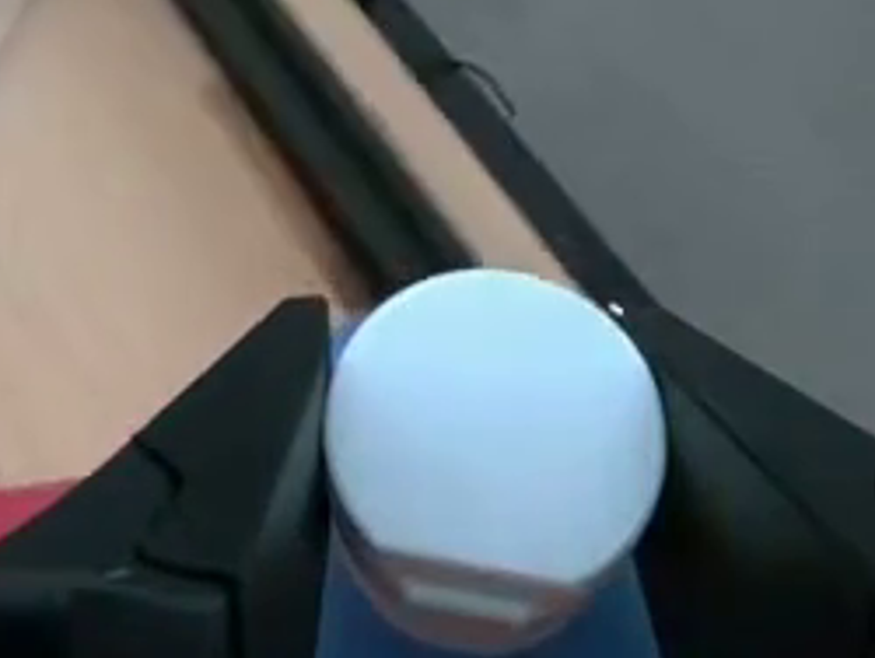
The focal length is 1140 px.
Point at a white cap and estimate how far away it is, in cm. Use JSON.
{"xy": [491, 411], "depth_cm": 8.6}
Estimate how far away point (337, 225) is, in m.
0.288
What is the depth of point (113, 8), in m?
0.320
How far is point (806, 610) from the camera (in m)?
0.066
